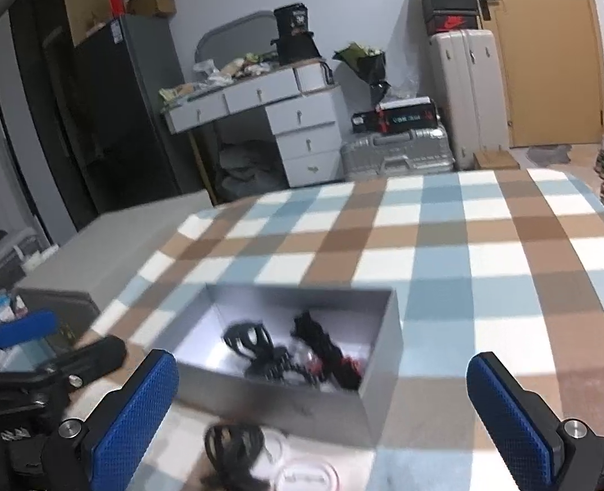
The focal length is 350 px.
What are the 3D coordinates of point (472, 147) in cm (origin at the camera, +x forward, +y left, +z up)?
(145.0, -80.0, 46.9)

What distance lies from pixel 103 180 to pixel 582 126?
3285mm

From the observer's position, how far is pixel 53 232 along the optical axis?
2609mm

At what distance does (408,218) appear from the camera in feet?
1.531

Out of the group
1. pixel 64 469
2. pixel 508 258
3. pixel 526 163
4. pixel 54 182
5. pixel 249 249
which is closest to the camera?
pixel 64 469

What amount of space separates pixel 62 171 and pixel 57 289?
2.416 metres

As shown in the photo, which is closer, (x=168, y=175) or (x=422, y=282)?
(x=422, y=282)

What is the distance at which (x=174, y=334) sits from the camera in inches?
11.08

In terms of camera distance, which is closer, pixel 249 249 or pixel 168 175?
pixel 249 249

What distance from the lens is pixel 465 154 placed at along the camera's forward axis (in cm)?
147.8

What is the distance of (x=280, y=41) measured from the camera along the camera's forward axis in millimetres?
1539

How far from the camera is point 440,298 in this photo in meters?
0.308

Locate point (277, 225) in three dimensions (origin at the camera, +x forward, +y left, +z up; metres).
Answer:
(0.570, 0.041, 0.033)

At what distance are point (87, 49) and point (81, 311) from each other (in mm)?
2044

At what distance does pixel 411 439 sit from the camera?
194 mm

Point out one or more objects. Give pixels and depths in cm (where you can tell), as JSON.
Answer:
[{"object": "clear round disc", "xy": [307, 480]}, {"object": "grey open box", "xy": [293, 406], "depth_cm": 19.7}, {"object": "black hair tie", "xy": [234, 449]}]

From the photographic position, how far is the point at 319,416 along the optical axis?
192 mm

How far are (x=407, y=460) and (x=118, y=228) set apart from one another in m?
0.719
